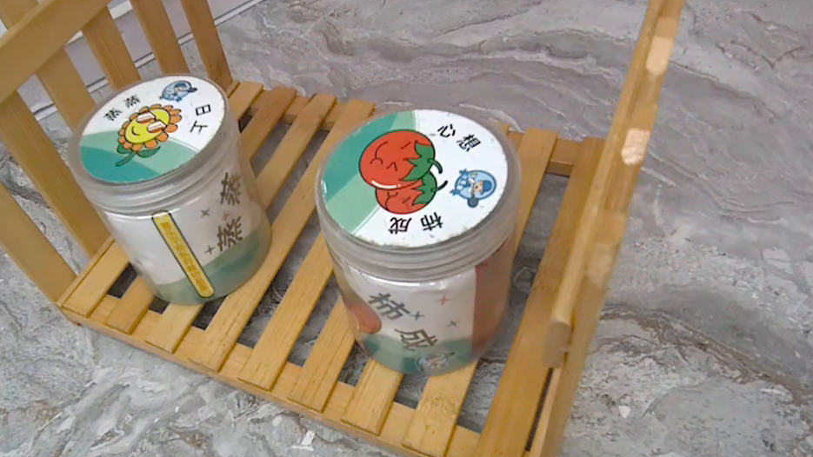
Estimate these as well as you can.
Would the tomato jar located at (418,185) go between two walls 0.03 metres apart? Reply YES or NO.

NO

